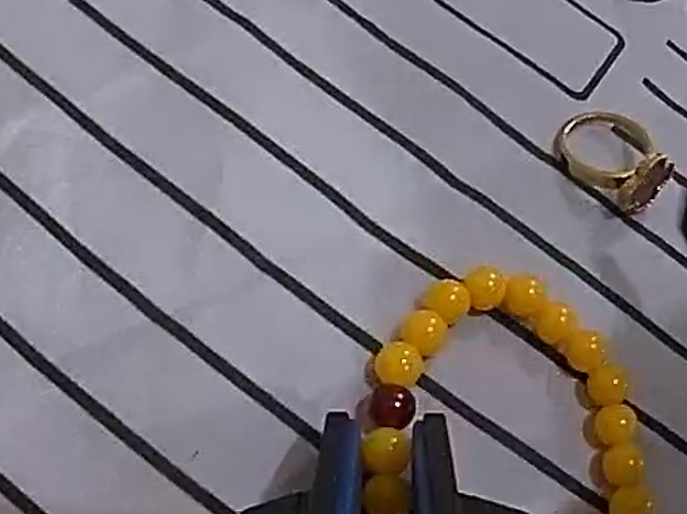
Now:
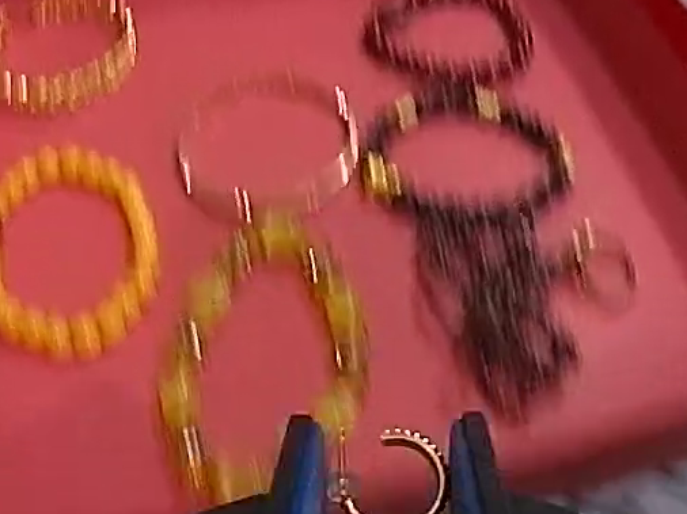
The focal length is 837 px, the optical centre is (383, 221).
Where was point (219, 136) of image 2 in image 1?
out of view
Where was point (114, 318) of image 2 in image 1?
out of view
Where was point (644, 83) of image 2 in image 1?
out of view
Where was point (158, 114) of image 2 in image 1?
out of view
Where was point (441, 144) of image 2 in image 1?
out of view
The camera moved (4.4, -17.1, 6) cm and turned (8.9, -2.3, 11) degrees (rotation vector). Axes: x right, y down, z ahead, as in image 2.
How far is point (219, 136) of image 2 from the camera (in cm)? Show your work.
In image 1: out of view, so can't triangulate
Depth: about 26.4 cm
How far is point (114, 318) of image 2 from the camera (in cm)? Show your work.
In image 1: out of view, so can't triangulate
Depth: about 21.2 cm
